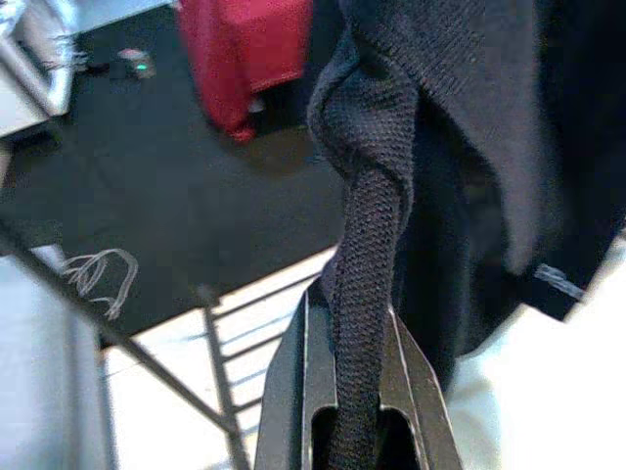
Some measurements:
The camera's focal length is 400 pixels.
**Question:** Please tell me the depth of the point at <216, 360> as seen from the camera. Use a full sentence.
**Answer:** The point at <216, 360> is at a depth of 91.3 cm.

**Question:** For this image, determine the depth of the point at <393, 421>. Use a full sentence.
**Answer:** The depth of the point at <393, 421> is 6.6 cm.

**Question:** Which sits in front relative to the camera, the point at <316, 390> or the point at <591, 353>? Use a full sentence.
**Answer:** Comparing the point at <316, 390> with the point at <591, 353>, the nearer to the camera is the point at <316, 390>.

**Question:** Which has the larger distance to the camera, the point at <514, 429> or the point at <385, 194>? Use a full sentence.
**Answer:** Comparing how far the point at <514, 429> and the point at <385, 194> are from the camera, the farther is the point at <514, 429>.

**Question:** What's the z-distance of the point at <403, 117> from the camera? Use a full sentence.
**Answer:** The camera's distance to the point at <403, 117> comes out to 7.3 cm.

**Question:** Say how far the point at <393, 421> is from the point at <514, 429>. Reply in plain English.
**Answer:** Straight-line distance, the point at <393, 421> to the point at <514, 429>: 79.9 cm.

